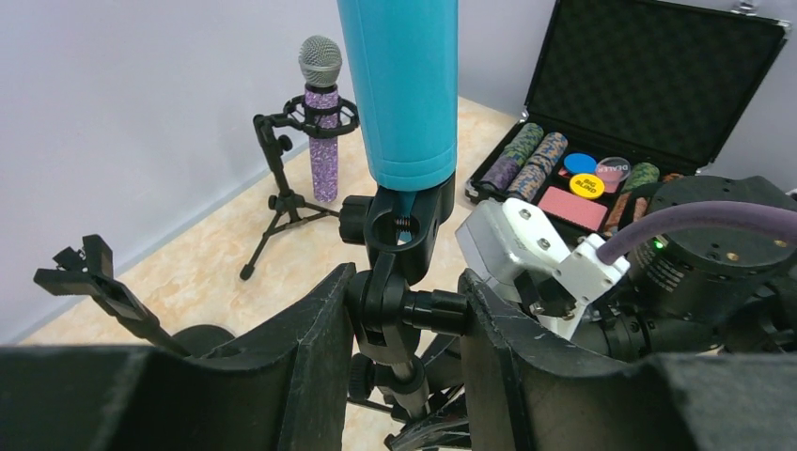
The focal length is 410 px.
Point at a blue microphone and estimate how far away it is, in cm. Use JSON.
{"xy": [399, 33], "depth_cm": 10.2}
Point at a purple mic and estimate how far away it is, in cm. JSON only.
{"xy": [320, 54], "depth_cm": 46.1}
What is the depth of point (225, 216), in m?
0.652
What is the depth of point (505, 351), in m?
0.075
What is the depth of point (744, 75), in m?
0.543
